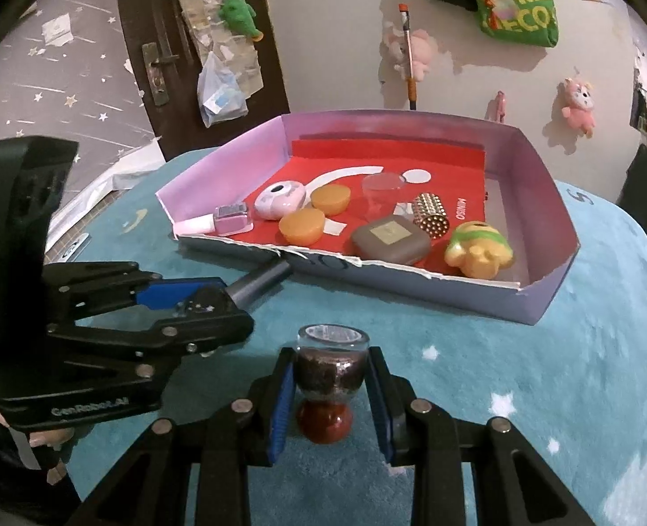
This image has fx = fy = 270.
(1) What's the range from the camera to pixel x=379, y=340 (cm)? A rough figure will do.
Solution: approx. 15cm
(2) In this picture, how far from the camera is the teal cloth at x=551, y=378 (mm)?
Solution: approx. 105mm
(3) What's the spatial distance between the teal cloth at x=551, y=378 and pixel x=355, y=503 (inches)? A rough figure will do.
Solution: approx. 5in
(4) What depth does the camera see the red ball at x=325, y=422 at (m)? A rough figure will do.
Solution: approx. 0.09m
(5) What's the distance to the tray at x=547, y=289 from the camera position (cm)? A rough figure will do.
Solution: approx. 11cm
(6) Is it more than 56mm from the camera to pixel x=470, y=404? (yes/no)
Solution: yes
